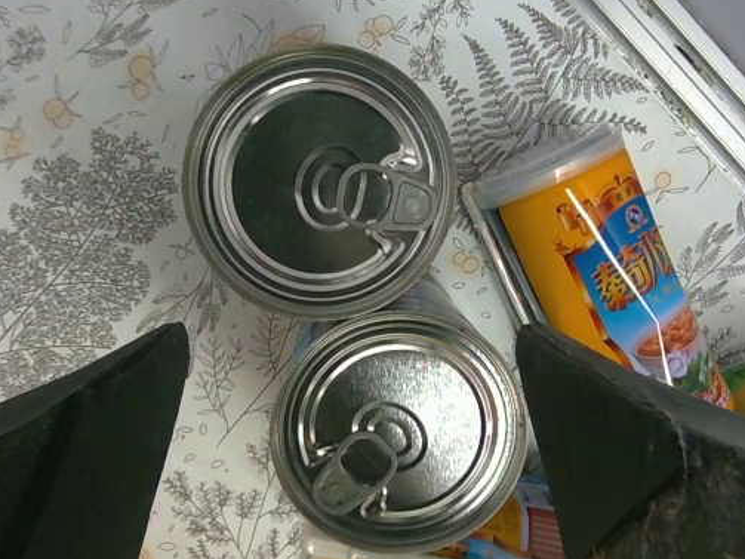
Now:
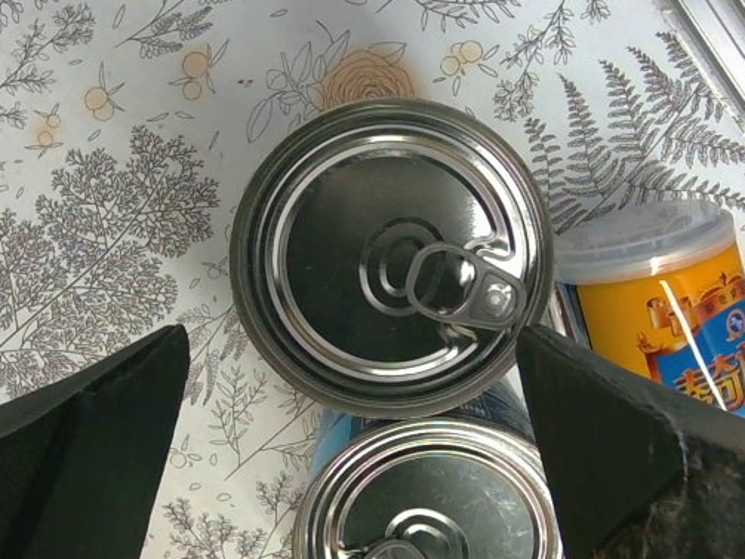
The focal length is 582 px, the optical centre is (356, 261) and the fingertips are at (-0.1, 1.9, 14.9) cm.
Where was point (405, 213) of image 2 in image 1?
[326, 143]
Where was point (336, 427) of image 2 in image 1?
[299, 342]
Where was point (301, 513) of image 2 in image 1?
[276, 421]
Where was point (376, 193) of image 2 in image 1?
[299, 129]
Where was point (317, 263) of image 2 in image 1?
[258, 196]
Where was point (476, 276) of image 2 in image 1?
[393, 187]
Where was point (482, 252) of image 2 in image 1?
[395, 166]
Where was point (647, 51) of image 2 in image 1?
[535, 5]
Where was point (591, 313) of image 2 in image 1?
[514, 230]
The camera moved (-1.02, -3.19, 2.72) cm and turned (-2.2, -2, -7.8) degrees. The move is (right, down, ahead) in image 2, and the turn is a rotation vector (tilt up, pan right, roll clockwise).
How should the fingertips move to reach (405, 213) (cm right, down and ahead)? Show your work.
Match in image 1: (326, 143)
Lens distortion: small
Without the rotation = (326, 143) rotated by (2.2, 2, 7.8) degrees = (364, 118)
Shift in y = 118 − 213 = -95 px
Pixels from centre = 118 − 261 = -143 px
Depth = (focal length × move down − pixels from centre × move ahead) ÷ shift = (582 × (-3.19) − (-143) × 2.72) ÷ (-95) = (-1856.58 − (-388.96)) ÷ (-95) = -1467.62 ÷ (-95) = 15.4 cm
Right of the camera = (x − centre x) × depth ÷ focal length = (405 − 356) × 15.4 ÷ 582 = 1.3 cm
Down from the camera = (y − centre y) × depth ÷ focal length = (213 − 261) × 15.4 ÷ 582 = -1.3 cm
Offset = (right, down, depth) − fingertips = (1.3, -1.3, 15.4) − (-0.1, 1.9, 14.9) = (1.4, -3.2, 0.5) cm
Between the fingers? no
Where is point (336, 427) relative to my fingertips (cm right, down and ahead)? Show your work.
Match in image 1: (299, 342)
Lens distortion: small
Without the rotation = (299, 342) rotated by (2.2, 2, 7.8) degrees = (311, 312)
Shift in y = 312 − 427 = -115 px
Pixels from centre = 312 − 261 = 51 px
Depth = (focal length × move down − pixels from centre × move ahead) ÷ shift = (582 × (-3.19) − 51 × 2.72) ÷ (-115) = (-1856.58 − 138.72) ÷ (-115) = -1995.3 ÷ (-115) = 17.4 cm
Right of the camera = (x − centre x) × depth ÷ focal length = (336 − 356) × 17.4 ÷ 582 = -0.6 cm
Down from the camera = (y − centre y) × depth ÷ focal length = (427 − 261) × 17.4 ÷ 582 = 5.0 cm
Offset = (right, down, depth) − fingertips = (-0.6, 5.0, 17.4) − (-0.1, 1.9, 14.9) = (-0.5, 3.1, 2.5) cm
Between the fingers? no
